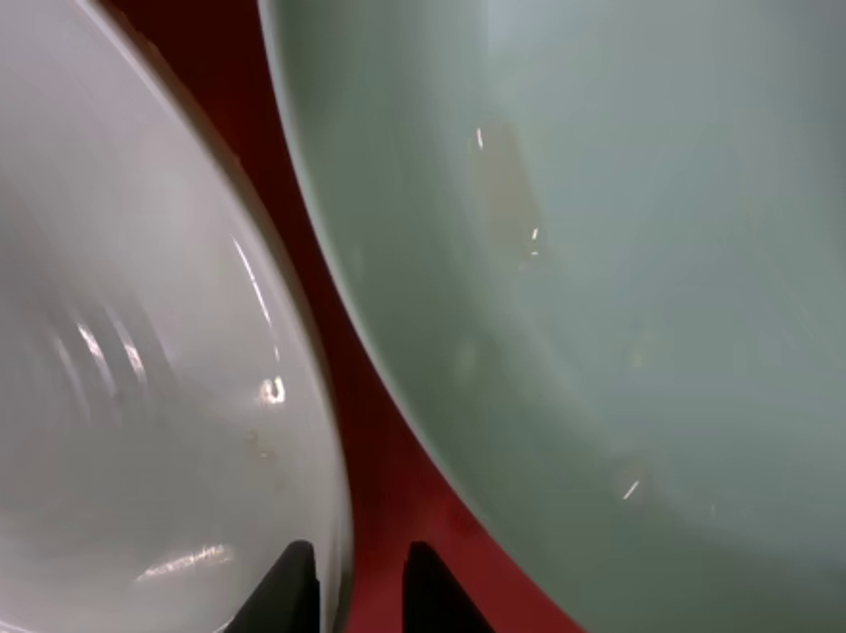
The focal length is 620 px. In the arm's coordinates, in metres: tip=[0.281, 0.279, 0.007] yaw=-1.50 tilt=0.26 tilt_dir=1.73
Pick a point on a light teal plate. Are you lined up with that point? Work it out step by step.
Light teal plate: pixel (640, 190)
Spot straight below the gripper: (377, 517)
Error right in the image ~ 0.030 m
Error up in the image ~ 0.058 m
Image right, in the arm's axes = (cos(yaw), sin(yaw)) = (cos(-1.50), sin(-1.50)) = (0.071, -0.997)
Image up, in the arm's axes = (-sin(yaw), cos(yaw)) = (0.997, 0.071)
Move = error right * image right + error up * image up = 0.030 * (0.071, -0.997) + 0.058 * (0.997, 0.071) = (0.060, -0.026) m
Goal = tip + move = (0.281, 0.279) + (0.060, -0.026) = (0.341, 0.253) m
Distance to move = sqrt(0.060**2 + (-0.026)**2) = 0.065 m
Lined up (within 0.02 m)? 0.065 >= 0.02, so no
